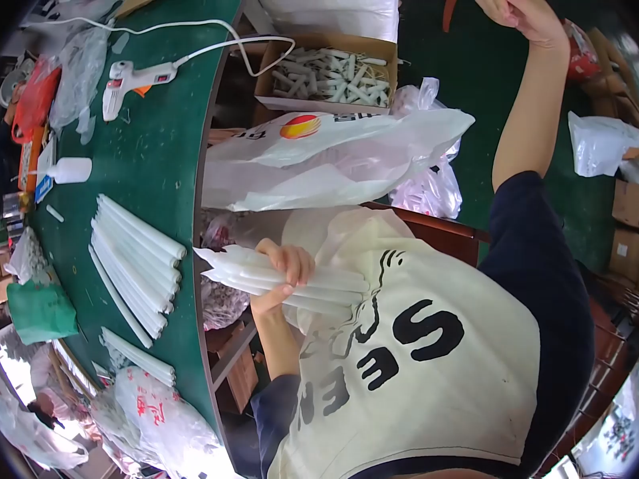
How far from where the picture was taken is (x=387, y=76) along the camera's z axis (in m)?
0.588

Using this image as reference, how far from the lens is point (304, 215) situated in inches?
21.92

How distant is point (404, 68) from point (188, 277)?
3.880ft

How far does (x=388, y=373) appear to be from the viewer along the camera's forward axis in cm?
16.8

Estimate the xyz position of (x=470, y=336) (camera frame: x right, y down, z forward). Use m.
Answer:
(0.111, 0.072, 0.147)

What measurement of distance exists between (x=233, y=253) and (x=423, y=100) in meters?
0.711

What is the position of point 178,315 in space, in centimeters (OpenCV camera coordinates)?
(-22.7, 12.2, 33.6)

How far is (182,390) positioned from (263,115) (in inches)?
28.52

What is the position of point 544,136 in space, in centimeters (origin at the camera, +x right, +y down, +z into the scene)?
(25.1, -11.8, 16.8)

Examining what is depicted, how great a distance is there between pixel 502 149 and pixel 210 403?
631mm

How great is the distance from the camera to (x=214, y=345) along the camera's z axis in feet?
3.115

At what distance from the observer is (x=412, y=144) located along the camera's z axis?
568 mm

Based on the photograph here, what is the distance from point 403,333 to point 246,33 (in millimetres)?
1158

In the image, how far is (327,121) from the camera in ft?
1.513

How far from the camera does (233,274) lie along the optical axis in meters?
0.235

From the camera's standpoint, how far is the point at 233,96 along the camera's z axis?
0.808 metres

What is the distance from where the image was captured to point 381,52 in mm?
548
